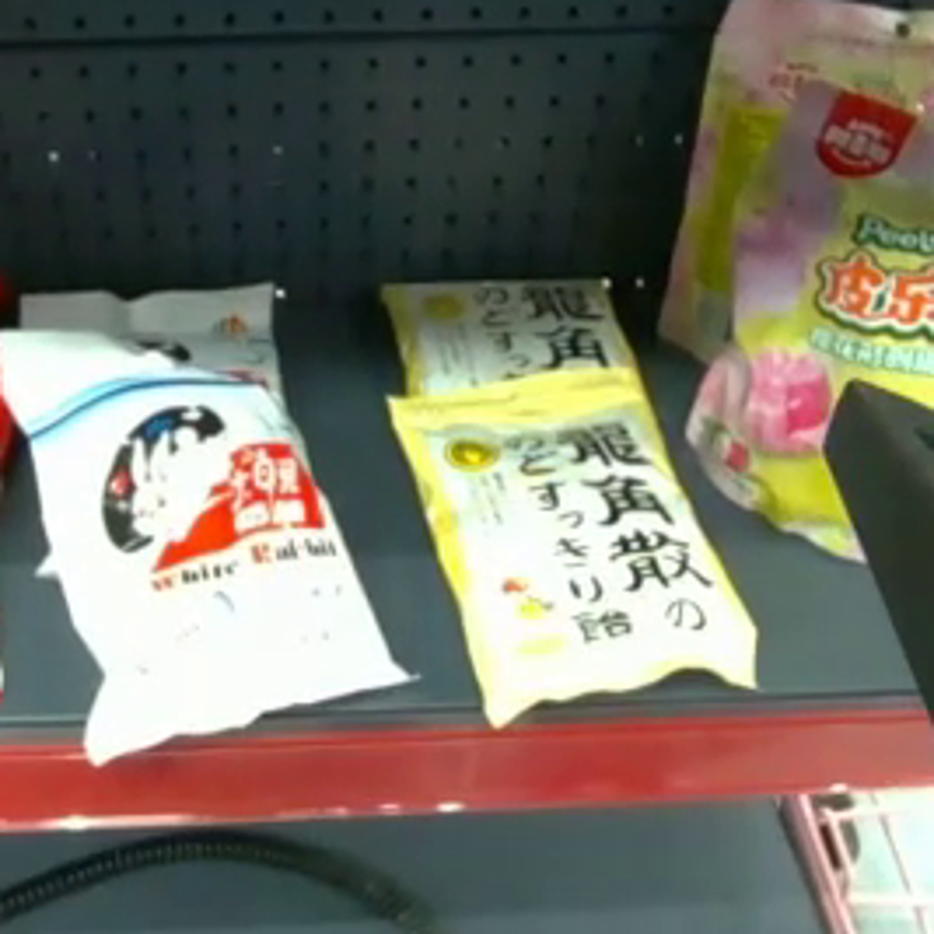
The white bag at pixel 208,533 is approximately 0.12 m in width.
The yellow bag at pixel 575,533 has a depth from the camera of 0.51 m.
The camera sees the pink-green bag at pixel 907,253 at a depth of 0.46 m.
